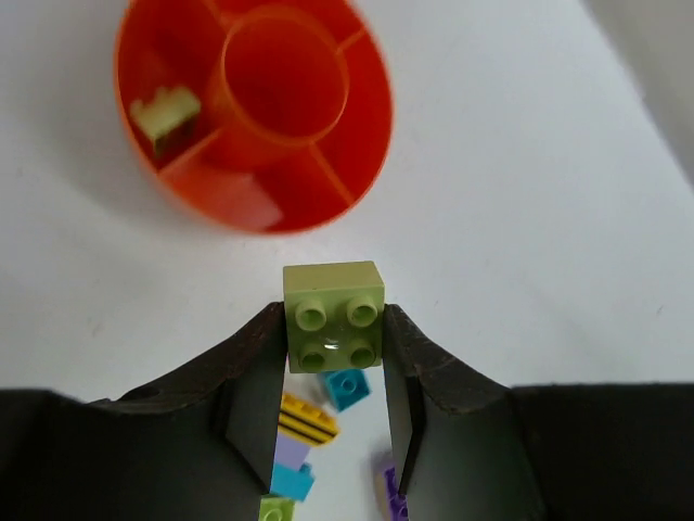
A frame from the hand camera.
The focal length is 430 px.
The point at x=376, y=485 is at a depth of 367 mm.
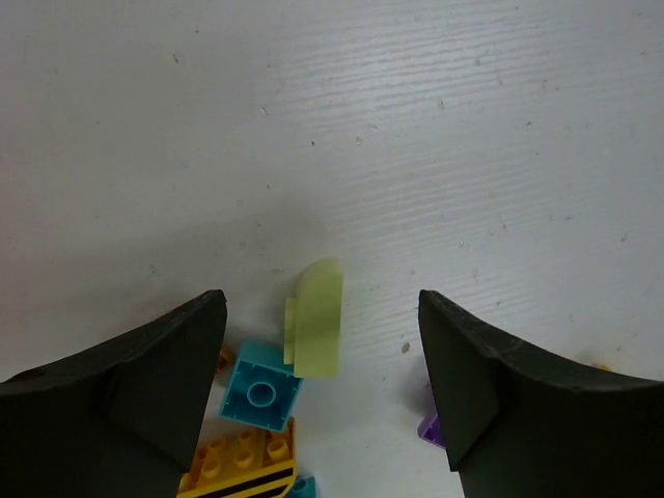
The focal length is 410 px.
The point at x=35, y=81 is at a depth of 169 mm.
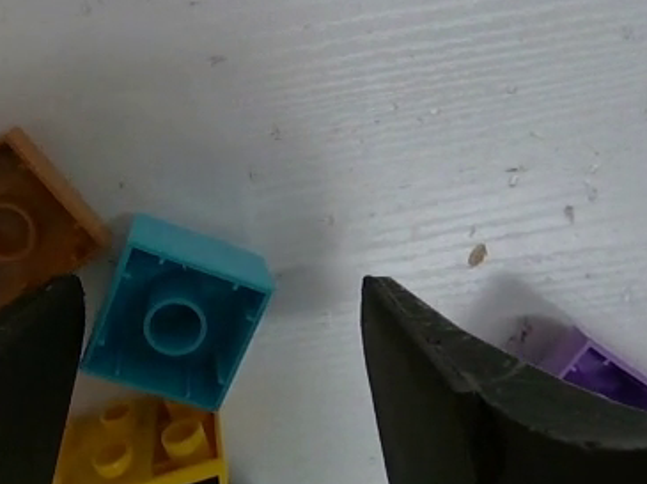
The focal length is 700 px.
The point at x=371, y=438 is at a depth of 187 mm.
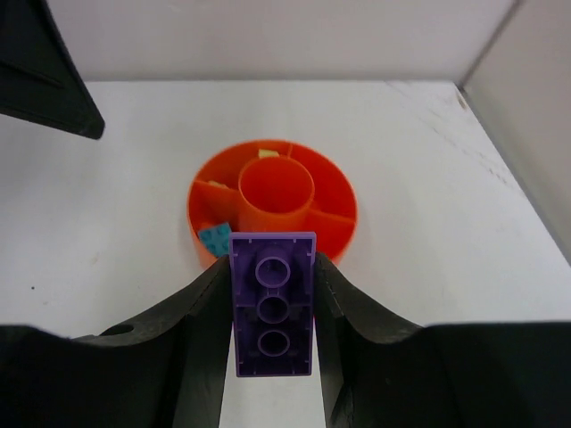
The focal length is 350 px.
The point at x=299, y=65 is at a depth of 547 mm.
